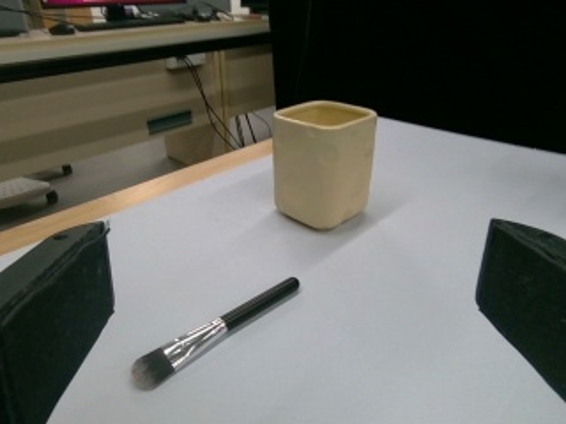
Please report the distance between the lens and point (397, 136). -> 0.643 m
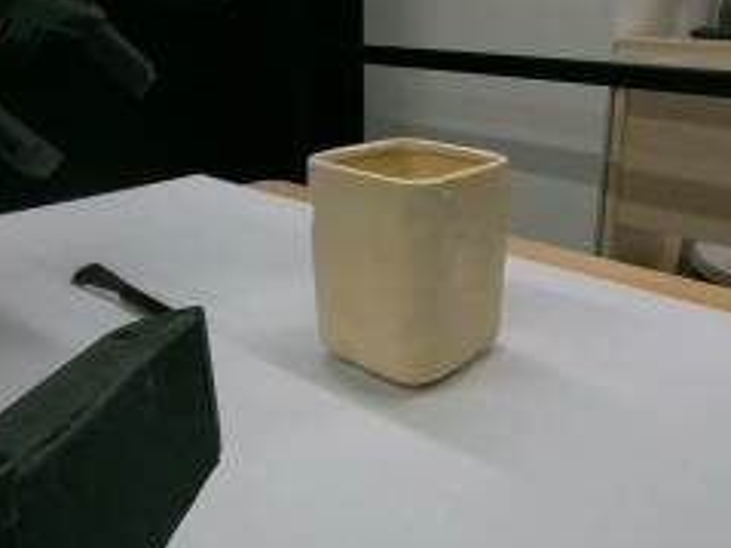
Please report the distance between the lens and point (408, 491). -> 0.266 m
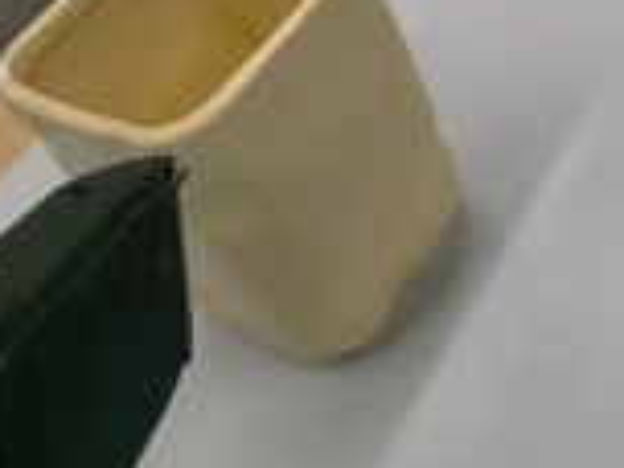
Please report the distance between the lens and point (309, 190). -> 0.225 m
